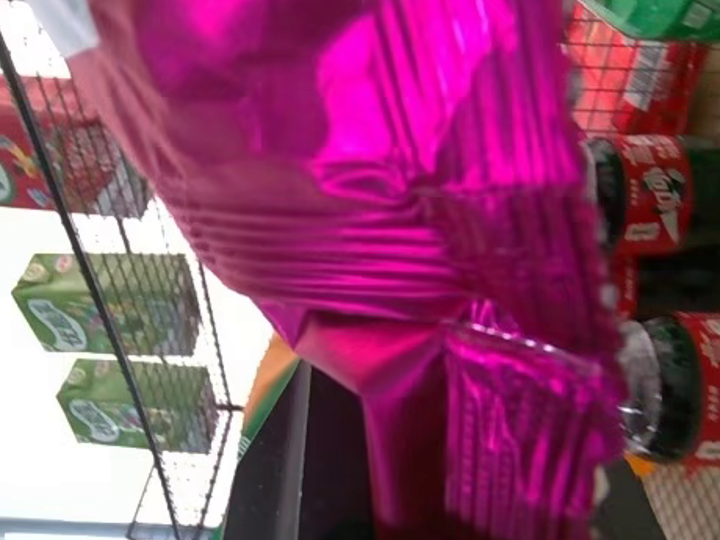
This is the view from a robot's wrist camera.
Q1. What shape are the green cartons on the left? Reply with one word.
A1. Rectangular

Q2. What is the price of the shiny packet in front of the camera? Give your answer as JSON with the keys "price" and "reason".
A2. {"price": null, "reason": "The price can't be told from this photo."}

Q3. What depth would a depth sensor at the camera report for the spot at pixel (658, 102)? (Unit: inches)
A3. I'd estimate 15.6 inches.

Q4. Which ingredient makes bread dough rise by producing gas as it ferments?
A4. Yeast

Q5. Give me the range from the camera to the spot at pixel (327, 418). (Unit: inches)
A5. Depth: 2.6 inches.

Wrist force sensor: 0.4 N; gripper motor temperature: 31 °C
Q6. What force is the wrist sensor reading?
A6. 0.4 N

Q7. Depth comparison between the magenta crisp bag seen at (378, 210) and the spot at pixel (648, 337): which is farther?
A7. The spot at pixel (648, 337) lies farther out.

Q8. What's the as-the-crow-flies distance from the spot at pixel (356, 338) to the magenta crisp bag seen at (378, 210)? (Unit: inches)
A8. Just about 0.5 inches.

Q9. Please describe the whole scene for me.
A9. A shiny magenta foil packet fills the middle of the view, very close to the camera. Green cartons and a red one sit behind black wire mesh on the left, against a bright white background. On the right are dark bottles with red labels, with a red item behind more wire mesh above them.

